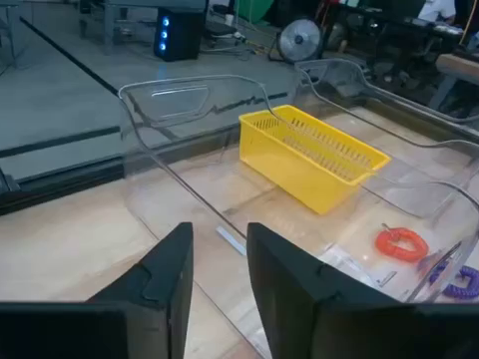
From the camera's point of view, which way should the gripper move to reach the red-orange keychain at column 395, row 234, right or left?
right
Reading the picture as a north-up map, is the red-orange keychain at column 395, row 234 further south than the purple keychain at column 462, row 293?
no
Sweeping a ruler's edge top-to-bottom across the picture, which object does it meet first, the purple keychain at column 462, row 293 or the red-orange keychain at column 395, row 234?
the red-orange keychain
